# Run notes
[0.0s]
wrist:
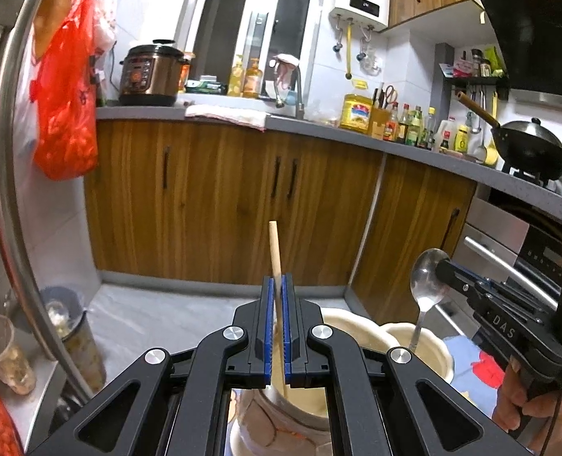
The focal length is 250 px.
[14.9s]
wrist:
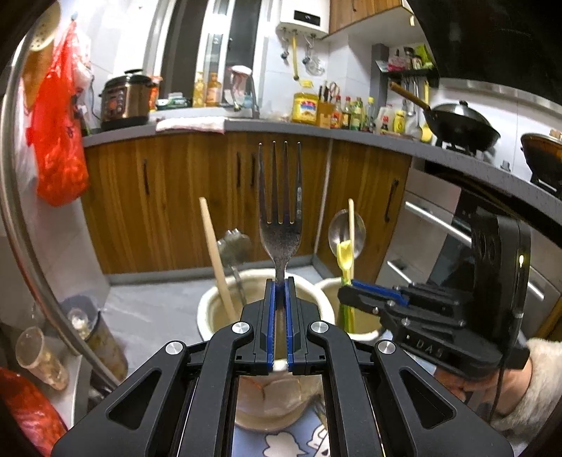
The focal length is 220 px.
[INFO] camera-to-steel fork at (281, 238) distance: 131 mm
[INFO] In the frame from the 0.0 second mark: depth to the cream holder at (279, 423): 89 mm
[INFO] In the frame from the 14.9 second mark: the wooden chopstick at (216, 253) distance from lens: 132 mm
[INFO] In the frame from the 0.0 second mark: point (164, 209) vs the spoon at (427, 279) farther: Point (164, 209)
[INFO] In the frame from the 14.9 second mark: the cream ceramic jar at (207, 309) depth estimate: 122 mm
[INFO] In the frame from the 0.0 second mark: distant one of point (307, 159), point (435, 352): Point (307, 159)
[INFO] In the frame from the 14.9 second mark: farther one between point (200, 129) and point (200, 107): Point (200, 107)
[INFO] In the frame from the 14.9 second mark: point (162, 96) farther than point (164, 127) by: 420 mm
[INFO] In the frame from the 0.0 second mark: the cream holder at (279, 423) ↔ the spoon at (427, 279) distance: 171 mm
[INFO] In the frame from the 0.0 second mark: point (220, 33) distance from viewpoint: 1181 mm
